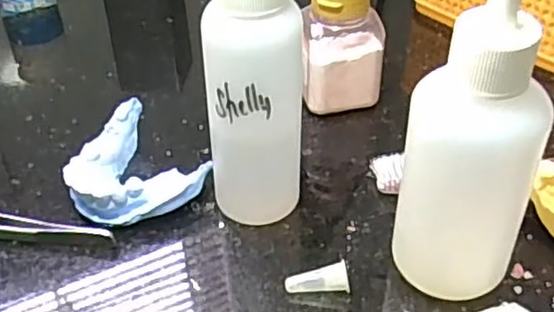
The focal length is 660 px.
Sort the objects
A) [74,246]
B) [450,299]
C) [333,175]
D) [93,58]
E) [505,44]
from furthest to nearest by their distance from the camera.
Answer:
[93,58]
[333,175]
[74,246]
[450,299]
[505,44]

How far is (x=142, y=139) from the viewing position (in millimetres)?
352

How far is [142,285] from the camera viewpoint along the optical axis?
0.279 m

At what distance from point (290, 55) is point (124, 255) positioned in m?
0.116

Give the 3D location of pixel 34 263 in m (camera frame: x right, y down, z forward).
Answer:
(-0.108, 0.048, 0.288)

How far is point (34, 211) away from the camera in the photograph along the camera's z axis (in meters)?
0.312

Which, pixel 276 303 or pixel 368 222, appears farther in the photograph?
pixel 368 222

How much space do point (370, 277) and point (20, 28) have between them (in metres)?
0.330

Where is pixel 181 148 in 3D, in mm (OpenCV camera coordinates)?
(-51, -4, 347)

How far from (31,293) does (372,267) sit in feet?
0.482

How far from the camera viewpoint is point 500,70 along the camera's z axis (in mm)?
208

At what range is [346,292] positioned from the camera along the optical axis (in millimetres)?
271

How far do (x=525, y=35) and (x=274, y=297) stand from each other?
0.457 feet

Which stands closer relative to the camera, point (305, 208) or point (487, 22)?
point (487, 22)

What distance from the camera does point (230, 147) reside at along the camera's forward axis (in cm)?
28.0

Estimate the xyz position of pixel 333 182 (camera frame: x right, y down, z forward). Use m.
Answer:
(0.027, 0.013, 0.323)

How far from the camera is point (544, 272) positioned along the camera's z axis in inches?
10.96

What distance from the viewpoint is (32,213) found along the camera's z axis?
1.018 feet

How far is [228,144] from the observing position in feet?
0.914

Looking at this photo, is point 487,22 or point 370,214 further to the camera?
point 370,214

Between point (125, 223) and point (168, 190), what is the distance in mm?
25

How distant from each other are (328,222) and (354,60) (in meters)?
0.091

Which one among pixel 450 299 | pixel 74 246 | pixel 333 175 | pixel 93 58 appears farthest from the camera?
pixel 93 58
